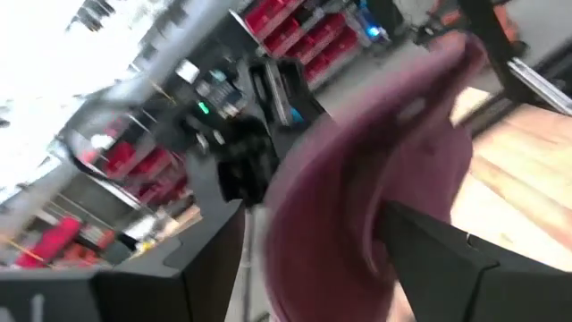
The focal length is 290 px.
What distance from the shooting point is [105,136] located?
16.662 feet

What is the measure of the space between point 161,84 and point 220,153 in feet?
17.962

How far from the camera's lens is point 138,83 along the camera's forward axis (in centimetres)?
503.0

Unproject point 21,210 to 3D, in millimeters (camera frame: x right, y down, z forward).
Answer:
(-4412, 774, 4725)

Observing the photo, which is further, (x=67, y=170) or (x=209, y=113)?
(x=67, y=170)

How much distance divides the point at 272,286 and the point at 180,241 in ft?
0.161

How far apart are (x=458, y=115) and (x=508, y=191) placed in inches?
11.24

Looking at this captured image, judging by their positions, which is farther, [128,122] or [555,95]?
[128,122]

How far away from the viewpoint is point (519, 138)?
1.952 feet

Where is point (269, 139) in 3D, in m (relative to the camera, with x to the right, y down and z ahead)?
(-0.016, -0.020, 0.241)

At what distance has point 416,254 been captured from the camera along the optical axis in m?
0.083

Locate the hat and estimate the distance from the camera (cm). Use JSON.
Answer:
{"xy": [357, 179], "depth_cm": 11.9}

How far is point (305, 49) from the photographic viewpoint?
4753 millimetres

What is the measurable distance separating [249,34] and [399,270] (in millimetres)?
5187

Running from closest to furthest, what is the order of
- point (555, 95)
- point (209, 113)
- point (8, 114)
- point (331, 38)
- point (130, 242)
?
point (209, 113) → point (555, 95) → point (130, 242) → point (8, 114) → point (331, 38)

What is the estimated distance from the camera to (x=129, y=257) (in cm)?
251.8

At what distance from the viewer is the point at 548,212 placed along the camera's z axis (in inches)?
18.25

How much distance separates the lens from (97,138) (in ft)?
16.639
